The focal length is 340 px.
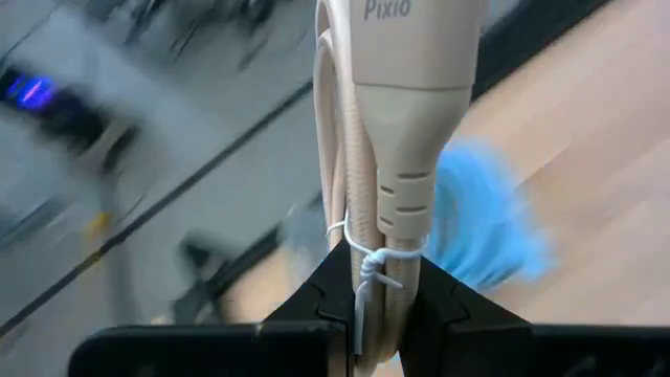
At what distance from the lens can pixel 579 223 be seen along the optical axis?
328mm

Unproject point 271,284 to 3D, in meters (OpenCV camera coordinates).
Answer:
(-0.083, 0.116, 0.424)

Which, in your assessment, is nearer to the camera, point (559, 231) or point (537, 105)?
point (559, 231)

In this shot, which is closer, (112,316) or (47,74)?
(112,316)

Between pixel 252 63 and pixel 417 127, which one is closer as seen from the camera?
pixel 417 127

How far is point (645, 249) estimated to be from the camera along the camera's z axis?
0.985 ft

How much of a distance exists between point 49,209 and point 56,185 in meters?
0.18

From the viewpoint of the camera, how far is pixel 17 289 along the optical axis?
79.61 inches

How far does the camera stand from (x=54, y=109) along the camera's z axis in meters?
1.88

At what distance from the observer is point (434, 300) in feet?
0.22

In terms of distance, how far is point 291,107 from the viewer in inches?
70.70

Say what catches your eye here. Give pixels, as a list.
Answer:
- beige cable (393, 189)

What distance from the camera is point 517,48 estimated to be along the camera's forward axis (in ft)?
1.36

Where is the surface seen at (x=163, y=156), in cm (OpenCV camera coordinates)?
(-104.8, -21.3, 203.2)

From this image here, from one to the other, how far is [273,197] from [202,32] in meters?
1.62

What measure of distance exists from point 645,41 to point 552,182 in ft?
0.66

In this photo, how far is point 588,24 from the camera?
1.342ft

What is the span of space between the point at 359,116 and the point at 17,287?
282.8 cm
